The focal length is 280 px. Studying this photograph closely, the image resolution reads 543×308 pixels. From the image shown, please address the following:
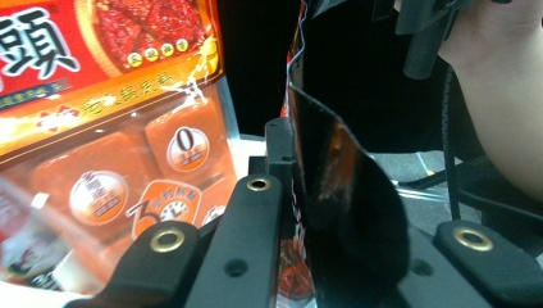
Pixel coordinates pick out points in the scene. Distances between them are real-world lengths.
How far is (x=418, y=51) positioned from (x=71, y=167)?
0.913ft

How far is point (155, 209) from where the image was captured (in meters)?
0.211

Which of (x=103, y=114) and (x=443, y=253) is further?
(x=103, y=114)

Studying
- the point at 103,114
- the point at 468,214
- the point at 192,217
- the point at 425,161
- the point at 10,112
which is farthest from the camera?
the point at 425,161

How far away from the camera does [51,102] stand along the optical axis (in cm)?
15.7

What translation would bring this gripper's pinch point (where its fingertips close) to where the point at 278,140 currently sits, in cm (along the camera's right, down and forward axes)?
(-0.2, -0.1, 0.0)

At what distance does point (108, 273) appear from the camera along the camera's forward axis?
0.202 m

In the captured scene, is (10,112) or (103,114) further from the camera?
(103,114)

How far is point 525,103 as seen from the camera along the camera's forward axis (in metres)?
0.262

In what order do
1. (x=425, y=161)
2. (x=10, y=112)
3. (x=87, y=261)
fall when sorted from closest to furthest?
(x=10, y=112) → (x=87, y=261) → (x=425, y=161)

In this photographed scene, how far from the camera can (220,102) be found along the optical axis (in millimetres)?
231

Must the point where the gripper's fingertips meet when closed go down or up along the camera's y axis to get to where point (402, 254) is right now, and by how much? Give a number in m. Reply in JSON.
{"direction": "down", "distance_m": 0.023}

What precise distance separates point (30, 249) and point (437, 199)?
1.478m

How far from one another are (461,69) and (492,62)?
2.4cm

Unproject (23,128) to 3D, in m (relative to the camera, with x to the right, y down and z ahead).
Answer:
(-0.135, -0.014, 0.151)

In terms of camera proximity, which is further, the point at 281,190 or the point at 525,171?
the point at 525,171

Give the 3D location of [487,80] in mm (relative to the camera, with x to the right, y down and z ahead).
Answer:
(206, -71, 263)

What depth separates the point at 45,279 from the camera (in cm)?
19.9

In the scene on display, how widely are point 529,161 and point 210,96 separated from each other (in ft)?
1.125

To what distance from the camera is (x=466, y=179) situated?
0.399 metres

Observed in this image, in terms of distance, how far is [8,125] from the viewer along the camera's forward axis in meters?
0.147

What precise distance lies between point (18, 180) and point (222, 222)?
6.12 inches

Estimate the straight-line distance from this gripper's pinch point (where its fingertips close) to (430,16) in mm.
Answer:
109

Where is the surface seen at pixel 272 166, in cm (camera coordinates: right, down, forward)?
(0.0, 0.4, 9.5)

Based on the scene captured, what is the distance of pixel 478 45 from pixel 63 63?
31.1 cm

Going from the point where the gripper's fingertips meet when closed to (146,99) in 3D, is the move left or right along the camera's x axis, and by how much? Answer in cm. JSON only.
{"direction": "left", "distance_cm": 9.0}

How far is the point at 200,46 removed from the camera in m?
0.207
